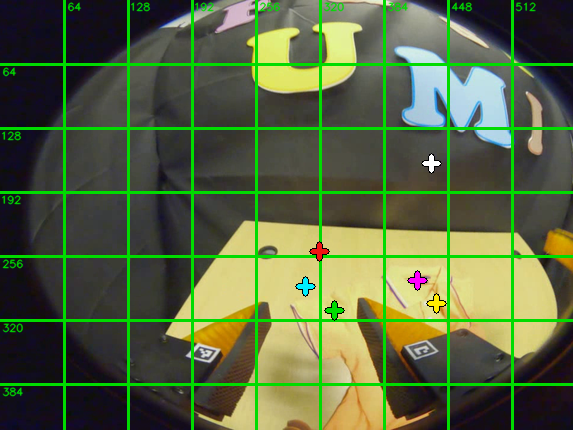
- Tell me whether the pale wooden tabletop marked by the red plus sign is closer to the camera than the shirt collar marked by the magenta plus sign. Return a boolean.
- false
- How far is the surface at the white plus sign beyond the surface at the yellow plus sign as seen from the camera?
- 9.6 centimetres
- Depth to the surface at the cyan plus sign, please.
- 40.8 centimetres
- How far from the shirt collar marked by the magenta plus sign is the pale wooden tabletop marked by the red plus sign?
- 27.6 centimetres
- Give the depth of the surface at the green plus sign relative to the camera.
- 33.7 centimetres
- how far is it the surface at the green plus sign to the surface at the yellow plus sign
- 22.8 centimetres
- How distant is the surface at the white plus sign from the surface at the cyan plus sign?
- 46.8 centimetres
